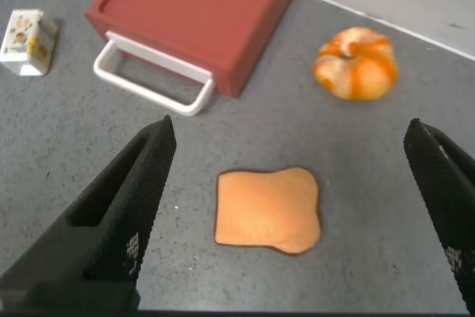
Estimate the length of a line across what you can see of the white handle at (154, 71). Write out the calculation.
Actual span ~ 5.7 cm
Endpoints: (144, 97), (163, 53)
Apparent span = sqrt((163 - 144)**2 + (97 - 53)**2) = 48 px
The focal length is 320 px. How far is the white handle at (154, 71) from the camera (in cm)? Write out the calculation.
Distance from the camera = focal length * actual span / apparent span = 320 * 5.7 / 48 = 38.0 cm
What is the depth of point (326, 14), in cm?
46.8
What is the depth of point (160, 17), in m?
0.380
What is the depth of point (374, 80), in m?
0.387
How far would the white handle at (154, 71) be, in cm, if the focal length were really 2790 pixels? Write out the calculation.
Distance from the camera = focal length * actual span / apparent span = 2790 * 5.7 / 48 = 331.3 cm
